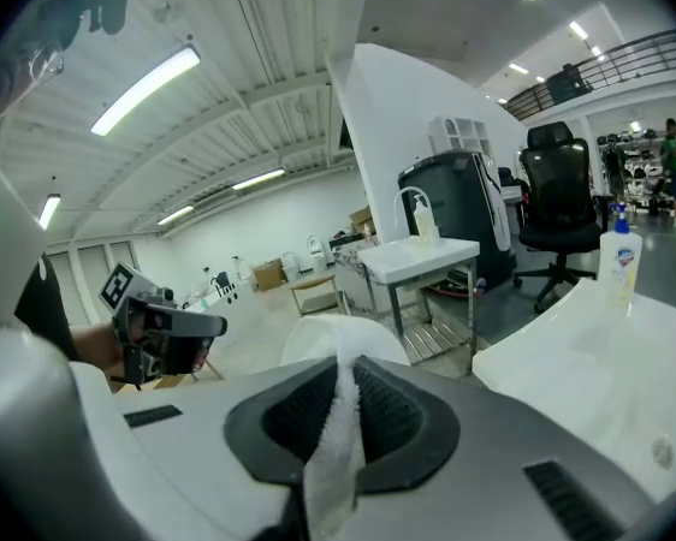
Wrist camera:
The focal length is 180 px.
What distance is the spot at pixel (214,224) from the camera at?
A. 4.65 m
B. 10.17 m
A
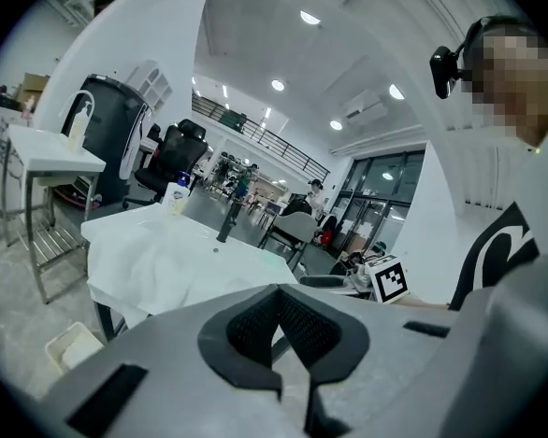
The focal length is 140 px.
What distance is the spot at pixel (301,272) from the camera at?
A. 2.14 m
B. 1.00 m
A
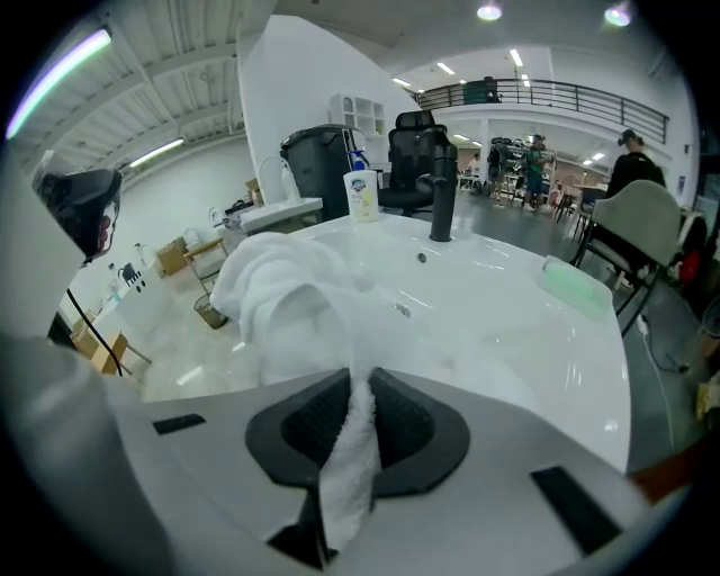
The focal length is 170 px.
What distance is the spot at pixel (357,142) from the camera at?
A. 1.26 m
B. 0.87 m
A
